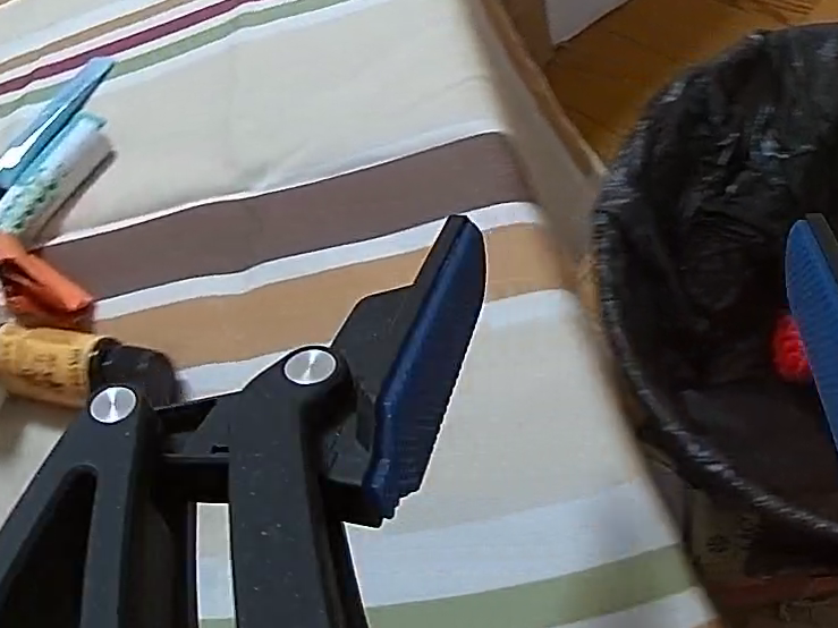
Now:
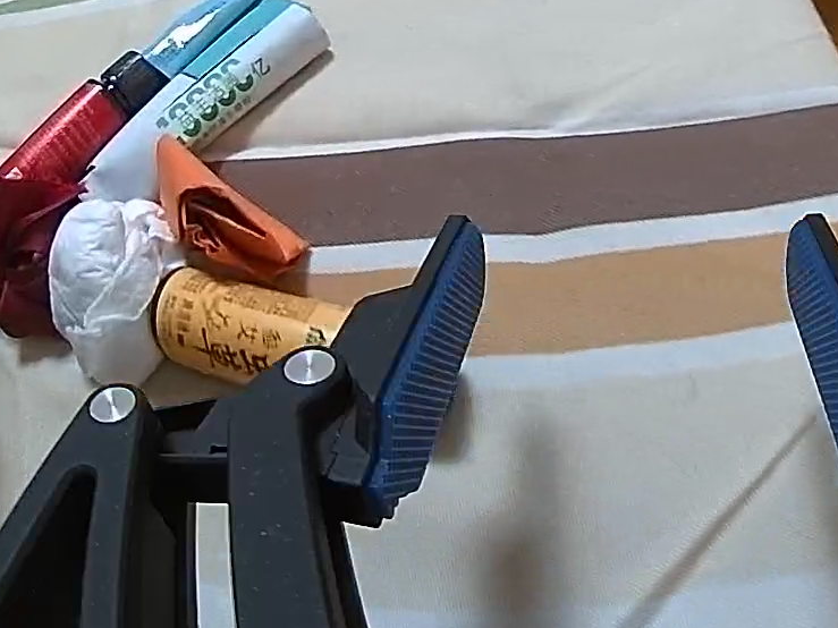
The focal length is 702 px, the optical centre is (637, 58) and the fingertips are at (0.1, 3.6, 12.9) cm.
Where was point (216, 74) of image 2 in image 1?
[32, 180]
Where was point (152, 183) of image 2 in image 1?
out of view
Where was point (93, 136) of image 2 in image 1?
out of view
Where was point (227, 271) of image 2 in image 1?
[33, 320]
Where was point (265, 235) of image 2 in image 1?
[56, 292]
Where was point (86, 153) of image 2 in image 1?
out of view
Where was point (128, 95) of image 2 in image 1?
out of view
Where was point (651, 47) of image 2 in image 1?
[331, 112]
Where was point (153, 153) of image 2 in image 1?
out of view
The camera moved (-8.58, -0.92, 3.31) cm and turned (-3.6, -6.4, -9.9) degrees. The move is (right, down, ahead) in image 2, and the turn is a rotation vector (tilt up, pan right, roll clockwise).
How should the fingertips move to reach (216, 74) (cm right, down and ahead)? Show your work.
In image 1: (32, 180)
Lens distortion: too large to triangulate
Depth ≈ 17.9 cm
Right of the camera ≈ -12.4 cm
Down from the camera ≈ 0.5 cm
From the fingertips = (right, down, depth) − fingertips = (-12.4, 0.5, 17.9) − (0.1, 3.6, 12.9) = (-12.5, -3.1, 5.0) cm
Between the fingers? no
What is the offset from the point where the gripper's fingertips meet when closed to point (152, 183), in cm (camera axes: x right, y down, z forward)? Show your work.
In image 1: out of view, so can't triangulate
Depth ≈ 15.8 cm
Right of the camera ≈ -13.4 cm
Down from the camera ≈ 3.5 cm
From the fingertips = (right, down, depth) − fingertips = (-13.4, 3.5, 15.8) − (0.1, 3.6, 12.9) = (-13.5, -0.1, 2.9) cm
Between the fingers? no
